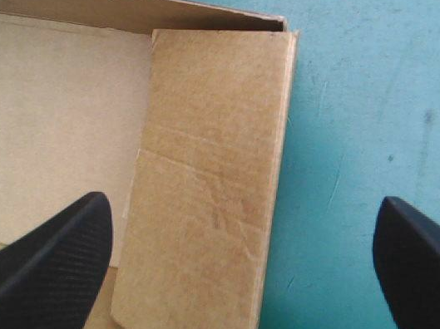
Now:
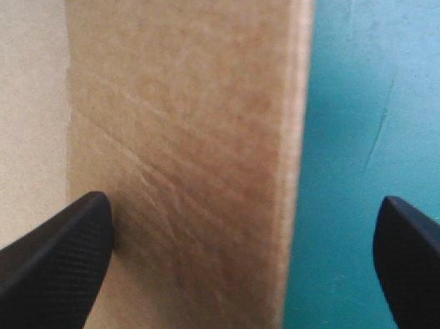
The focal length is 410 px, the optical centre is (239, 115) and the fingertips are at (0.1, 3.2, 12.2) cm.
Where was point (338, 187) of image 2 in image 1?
[310, 220]
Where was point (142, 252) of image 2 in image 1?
[190, 218]
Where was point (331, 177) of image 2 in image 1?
[305, 213]
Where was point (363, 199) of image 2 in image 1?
[325, 229]
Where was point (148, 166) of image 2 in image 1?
[201, 170]
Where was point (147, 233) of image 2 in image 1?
[195, 206]
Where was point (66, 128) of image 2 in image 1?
[136, 161]
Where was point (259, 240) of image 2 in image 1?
[263, 188]
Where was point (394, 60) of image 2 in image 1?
[343, 142]
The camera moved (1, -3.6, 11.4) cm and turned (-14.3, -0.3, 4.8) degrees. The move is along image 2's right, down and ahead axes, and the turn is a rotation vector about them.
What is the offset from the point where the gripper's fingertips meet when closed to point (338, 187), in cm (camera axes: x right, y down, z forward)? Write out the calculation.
Same point in image 1: (310, 220)
Lens distortion: small
Corrected for the turn = (310, 220) rotated by (14.3, 0.3, -4.8) degrees = (314, 109)
Disparity in y = 109 - 187 = -78 px
Pixels from centre = 109 - 115 = -6 px
Depth = (focal length * move down - pixels from centre * move ahead) / disparity = (410 * (-3.6) - (-6) * 11.4) / (-78) = (-1476 - (-68.4)) / (-78) = -1407.6 / (-78) = 18.0 cm
Right of the camera = (x - centre x) * depth / focal length = (338 - 239) * 18.0 / 410 = 4.3 cm
Down from the camera = (y - centre y) * depth / focal length = (187 - 115) * 18.0 / 410 = 3.2 cm
From the fingertips = (right, down, depth) - fingertips = (4.3, 3.2, 18.0) - (0.1, 3.2, 12.2) = (4.2, 0.0, 5.8) cm
Between the fingers? no
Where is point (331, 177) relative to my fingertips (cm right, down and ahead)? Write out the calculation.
Same point in image 1: (305, 213)
Lens distortion: small
Corrected for the turn = (305, 213) rotated by (14.3, 0.3, -4.8) degrees = (309, 103)
Disparity in y = 103 - 177 = -74 px
Pixels from centre = 103 - 115 = -12 px
Depth = (focal length * move down - pixels from centre * move ahead) / disparity = (410 * (-3.6) - (-12) * 11.4) / (-74) = (-1476 - (-136.8)) / (-74) = -1339.2 / (-74) = 18.1 cm
Right of the camera = (x - centre x) * depth / focal length = (331 - 239) * 18.1 / 410 = 4.1 cm
Down from the camera = (y - centre y) * depth / focal length = (177 - 115) * 18.1 / 410 = 2.7 cm
From the fingertips = (right, down, depth) - fingertips = (4.1, 2.7, 18.1) - (0.1, 3.2, 12.2) = (4.0, -0.5, 5.9) cm
Between the fingers? no
